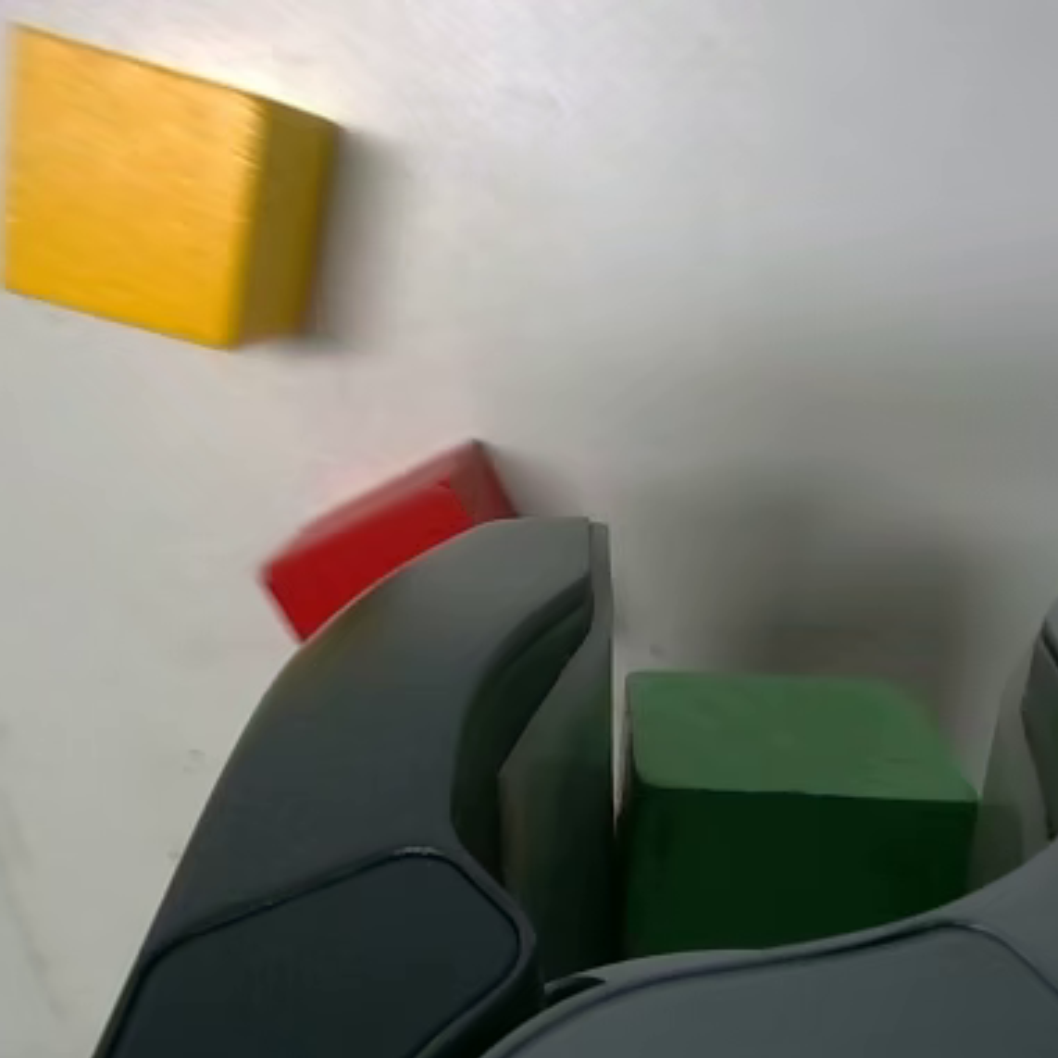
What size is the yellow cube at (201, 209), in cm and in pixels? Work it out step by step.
True span ≈ 5.8 cm
Edge pixels: (4, 156), (323, 242)
Span in pixels = √((323 - 4)² + (242 - 156)²) = 330 px
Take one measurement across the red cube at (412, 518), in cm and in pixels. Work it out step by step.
True span ≈ 5.3 cm
Edge pixels: (273, 602), (495, 470)
Span in pixels = √((495 - 273)² + (602 - 470)²) = 258 px
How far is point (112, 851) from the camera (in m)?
0.27
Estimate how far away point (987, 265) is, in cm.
21.1
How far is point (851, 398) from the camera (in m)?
0.22
